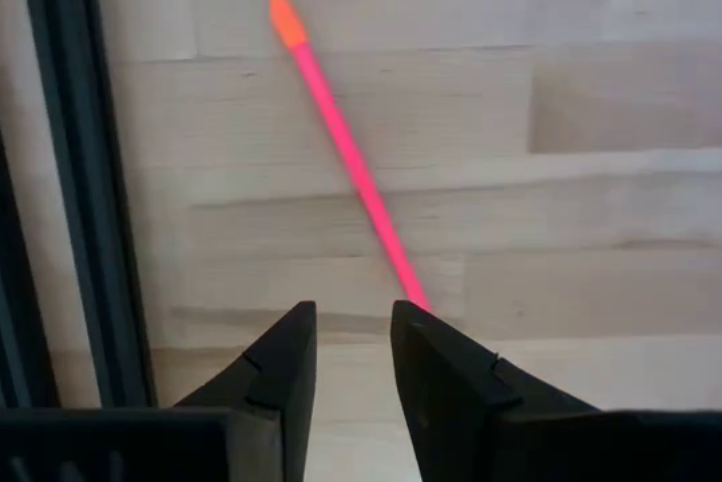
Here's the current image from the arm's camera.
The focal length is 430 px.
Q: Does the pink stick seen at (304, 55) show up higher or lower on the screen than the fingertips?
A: The pink stick seen at (304, 55) is higher in the shot.
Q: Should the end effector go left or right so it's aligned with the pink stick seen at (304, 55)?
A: Left for the pink stick seen at (304, 55).
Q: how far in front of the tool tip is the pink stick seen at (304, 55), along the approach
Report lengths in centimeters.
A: Looks like 10.6 centimeters.
